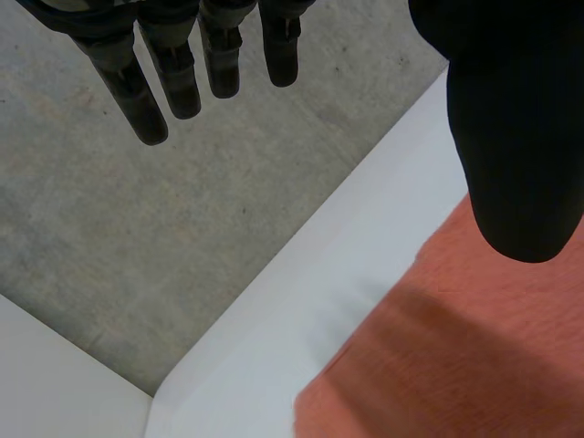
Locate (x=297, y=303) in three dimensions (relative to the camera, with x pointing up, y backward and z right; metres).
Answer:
(-0.101, -0.444, 0.005)

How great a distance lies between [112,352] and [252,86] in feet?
1.73

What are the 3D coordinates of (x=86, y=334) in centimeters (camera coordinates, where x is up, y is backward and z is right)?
(-19.2, -60.7, -35.3)

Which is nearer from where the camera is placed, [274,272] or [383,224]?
[383,224]

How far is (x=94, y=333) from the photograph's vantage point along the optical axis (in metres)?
0.61

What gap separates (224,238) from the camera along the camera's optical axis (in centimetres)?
64.6

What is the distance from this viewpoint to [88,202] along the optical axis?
0.58 metres

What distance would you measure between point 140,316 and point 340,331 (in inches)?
17.05

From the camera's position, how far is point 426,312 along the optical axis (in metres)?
0.27

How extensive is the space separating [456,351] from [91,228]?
0.57m

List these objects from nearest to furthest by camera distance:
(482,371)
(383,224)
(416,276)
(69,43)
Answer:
1. (482,371)
2. (416,276)
3. (383,224)
4. (69,43)

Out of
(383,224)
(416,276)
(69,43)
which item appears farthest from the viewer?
(69,43)

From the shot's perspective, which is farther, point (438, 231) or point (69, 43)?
point (69, 43)

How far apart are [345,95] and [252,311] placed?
0.43m

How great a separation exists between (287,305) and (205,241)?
0.795 feet

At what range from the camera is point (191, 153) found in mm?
616

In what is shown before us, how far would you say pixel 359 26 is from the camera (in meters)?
0.66

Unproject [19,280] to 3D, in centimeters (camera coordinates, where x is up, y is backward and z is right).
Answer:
(-9.5, -57.3, -44.1)

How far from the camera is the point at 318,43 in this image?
648 millimetres

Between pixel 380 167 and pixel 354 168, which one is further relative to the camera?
pixel 354 168

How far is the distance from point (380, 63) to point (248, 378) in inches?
23.47

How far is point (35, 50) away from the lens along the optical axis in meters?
0.54

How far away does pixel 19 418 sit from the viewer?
0.43 metres
